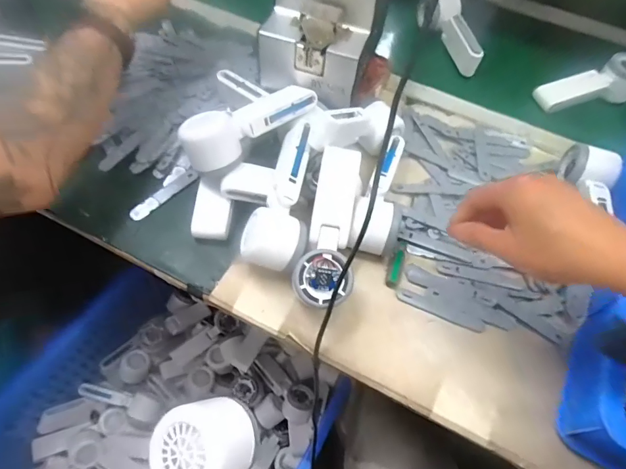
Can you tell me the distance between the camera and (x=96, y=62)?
410 millimetres

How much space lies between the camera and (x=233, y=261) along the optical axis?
0.455 m

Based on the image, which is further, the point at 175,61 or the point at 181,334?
the point at 181,334

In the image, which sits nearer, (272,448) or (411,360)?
(411,360)

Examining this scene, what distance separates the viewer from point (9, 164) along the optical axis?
1.147 ft

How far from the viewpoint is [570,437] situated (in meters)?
0.371

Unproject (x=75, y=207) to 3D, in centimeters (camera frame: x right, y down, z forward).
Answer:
(-27.0, -3.0, 47.0)

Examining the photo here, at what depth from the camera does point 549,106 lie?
1.985 feet

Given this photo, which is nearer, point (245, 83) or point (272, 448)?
point (245, 83)

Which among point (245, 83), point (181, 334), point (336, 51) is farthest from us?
point (181, 334)

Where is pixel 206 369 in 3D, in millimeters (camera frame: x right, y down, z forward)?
(-222, 280, 856)

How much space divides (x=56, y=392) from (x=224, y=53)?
0.640 m

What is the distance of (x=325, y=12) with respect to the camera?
458 millimetres

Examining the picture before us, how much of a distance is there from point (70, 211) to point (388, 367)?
1.267 feet

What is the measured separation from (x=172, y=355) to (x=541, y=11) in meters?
1.000

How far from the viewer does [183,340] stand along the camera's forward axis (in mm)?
882

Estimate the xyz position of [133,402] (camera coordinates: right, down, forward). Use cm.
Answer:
(-35.1, 32.9, 80.8)

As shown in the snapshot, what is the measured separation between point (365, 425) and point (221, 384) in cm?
42.0

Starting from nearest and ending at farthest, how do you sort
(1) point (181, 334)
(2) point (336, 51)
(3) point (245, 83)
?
(2) point (336, 51)
(3) point (245, 83)
(1) point (181, 334)

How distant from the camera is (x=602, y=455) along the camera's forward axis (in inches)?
14.30

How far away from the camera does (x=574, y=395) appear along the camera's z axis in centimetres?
38.3

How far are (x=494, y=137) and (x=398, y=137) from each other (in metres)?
0.145

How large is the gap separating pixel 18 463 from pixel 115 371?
0.668ft
